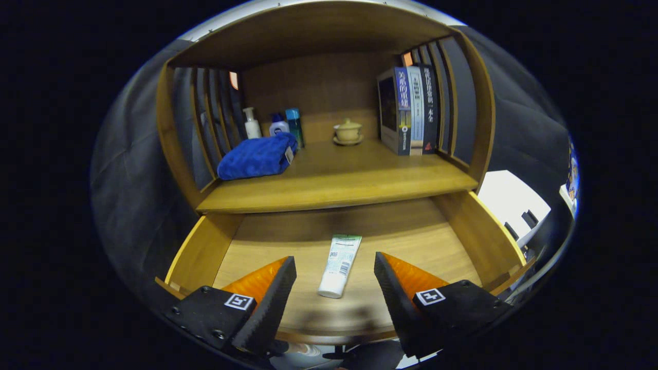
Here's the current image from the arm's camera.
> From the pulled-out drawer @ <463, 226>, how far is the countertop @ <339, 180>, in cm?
approx 27.4 cm
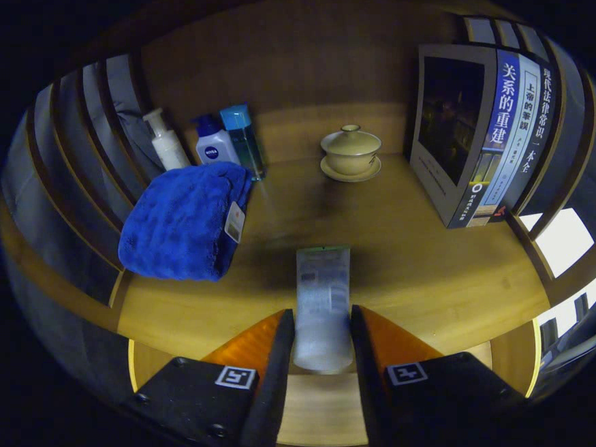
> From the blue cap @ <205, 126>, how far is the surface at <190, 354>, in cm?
approx 33.1 cm
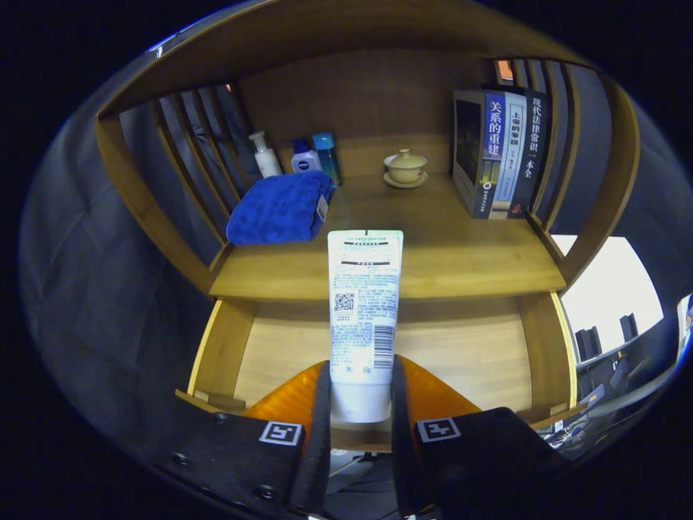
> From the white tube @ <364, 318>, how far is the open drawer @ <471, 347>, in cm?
approx 28.8 cm
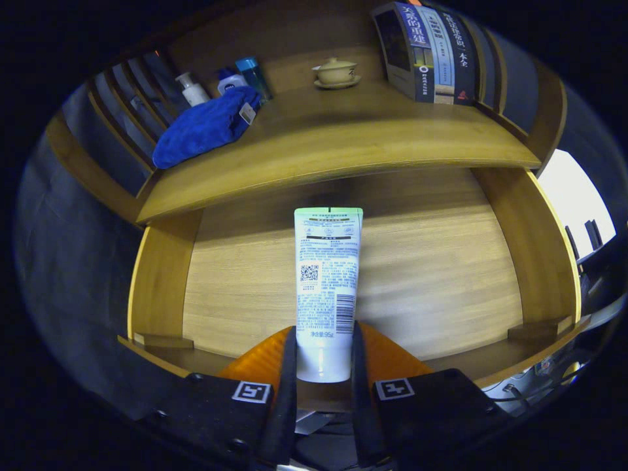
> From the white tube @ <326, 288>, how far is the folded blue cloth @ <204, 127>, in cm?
approx 28.1 cm
